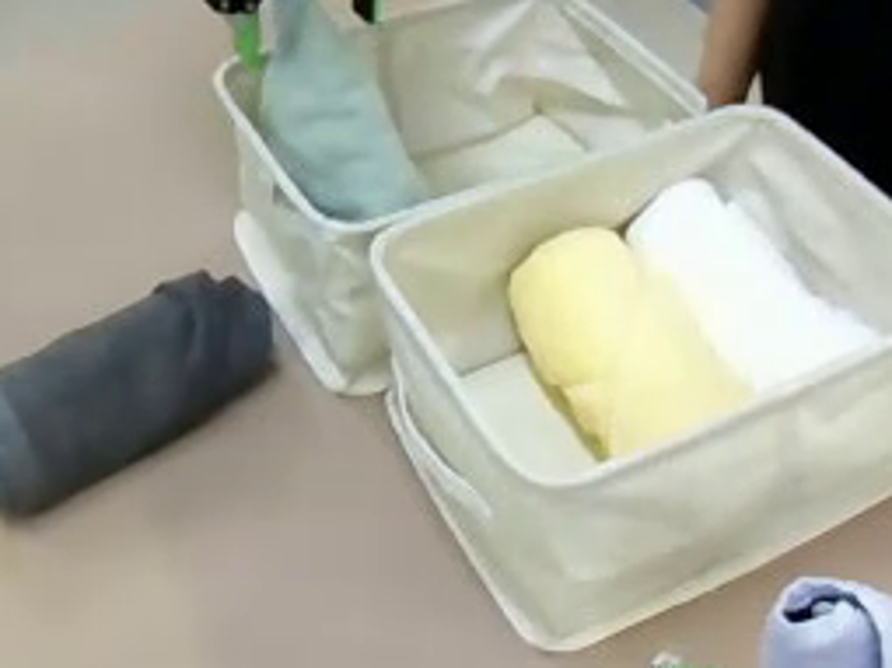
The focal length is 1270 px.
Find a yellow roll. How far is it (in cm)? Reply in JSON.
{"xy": [624, 354], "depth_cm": 70.4}
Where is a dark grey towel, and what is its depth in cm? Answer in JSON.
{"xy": [71, 414], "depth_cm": 74.9}
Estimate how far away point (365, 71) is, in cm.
83.2
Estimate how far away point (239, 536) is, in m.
0.744
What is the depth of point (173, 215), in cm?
97.5
